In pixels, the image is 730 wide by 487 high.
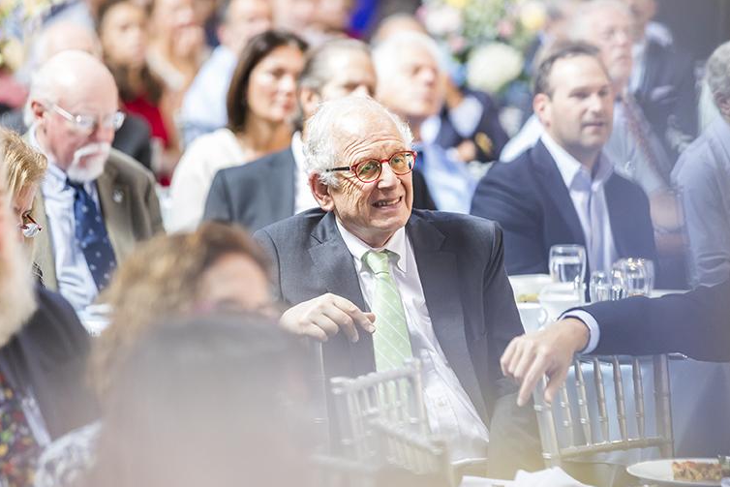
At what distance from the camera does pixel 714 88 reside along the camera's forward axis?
7.44 metres

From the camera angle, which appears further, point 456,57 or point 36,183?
point 456,57

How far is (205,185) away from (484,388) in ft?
19.7

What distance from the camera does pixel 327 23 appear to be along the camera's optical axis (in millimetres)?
15656

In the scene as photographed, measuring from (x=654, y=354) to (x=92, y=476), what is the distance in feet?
5.84

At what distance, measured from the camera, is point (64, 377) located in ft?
11.5

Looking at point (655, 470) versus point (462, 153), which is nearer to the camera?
point (655, 470)

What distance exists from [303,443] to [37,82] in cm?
435

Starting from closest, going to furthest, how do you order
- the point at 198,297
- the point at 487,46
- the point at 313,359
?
the point at 198,297 < the point at 313,359 < the point at 487,46

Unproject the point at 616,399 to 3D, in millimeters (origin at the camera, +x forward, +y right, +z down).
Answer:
(4666, 518, 321)

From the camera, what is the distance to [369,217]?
4.71 meters

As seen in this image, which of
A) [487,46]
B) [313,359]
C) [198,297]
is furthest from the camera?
[487,46]

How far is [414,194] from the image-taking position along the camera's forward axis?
306 inches

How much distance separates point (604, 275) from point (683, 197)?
3.10ft

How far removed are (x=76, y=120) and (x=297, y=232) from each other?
2754mm

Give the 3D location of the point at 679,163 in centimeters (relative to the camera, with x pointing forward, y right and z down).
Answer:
(821, 114, -29)

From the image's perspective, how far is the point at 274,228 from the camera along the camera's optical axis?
485 centimetres

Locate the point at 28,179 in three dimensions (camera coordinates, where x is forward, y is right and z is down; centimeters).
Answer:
(455, -68, -13)

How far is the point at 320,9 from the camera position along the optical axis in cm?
1574

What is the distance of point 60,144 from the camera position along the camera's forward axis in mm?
7342

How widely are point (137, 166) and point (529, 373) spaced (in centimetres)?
396

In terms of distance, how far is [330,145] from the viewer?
15.8ft

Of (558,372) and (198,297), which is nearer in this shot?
(198,297)
